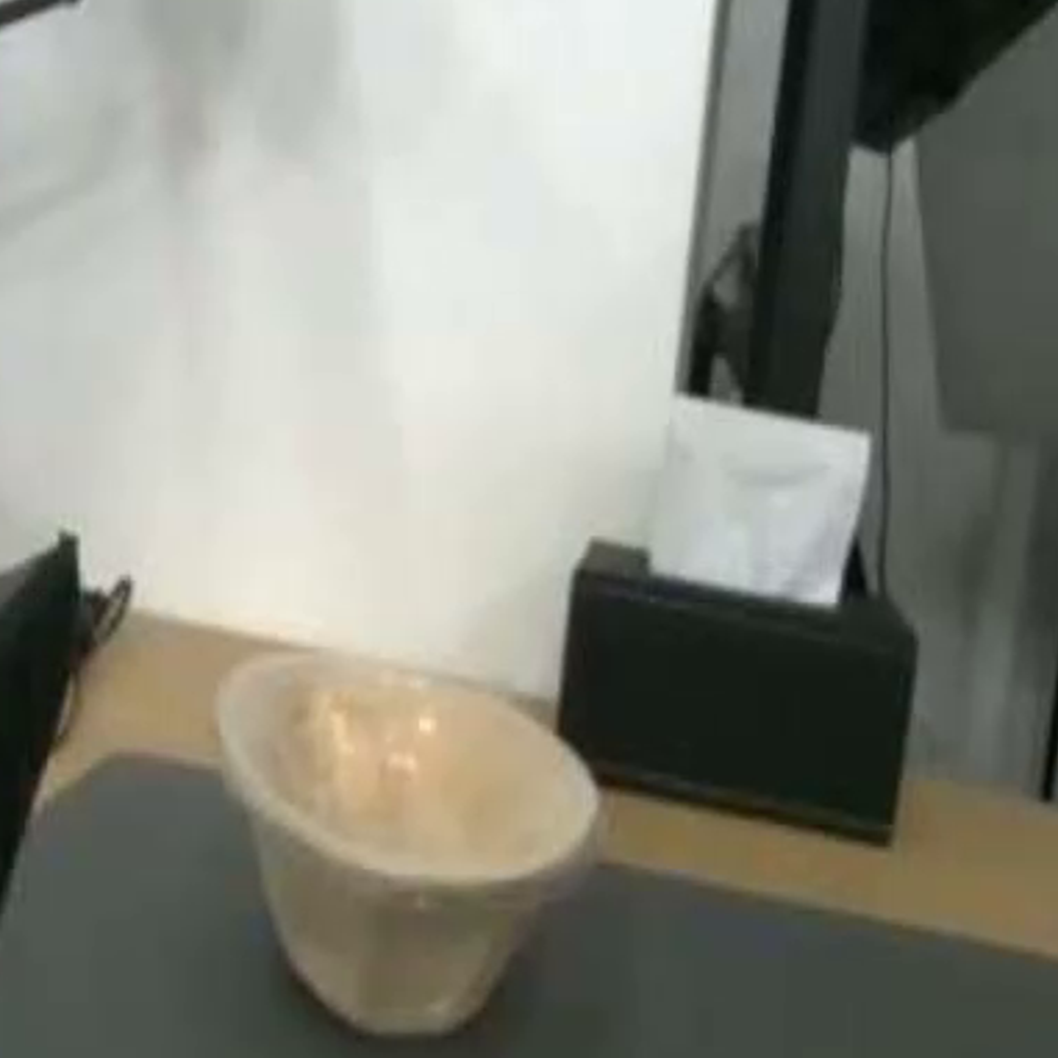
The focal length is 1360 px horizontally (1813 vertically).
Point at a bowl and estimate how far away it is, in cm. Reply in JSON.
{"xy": [409, 870], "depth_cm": 43.6}
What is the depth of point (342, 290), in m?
0.936
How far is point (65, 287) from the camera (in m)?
0.970
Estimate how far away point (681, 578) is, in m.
0.819
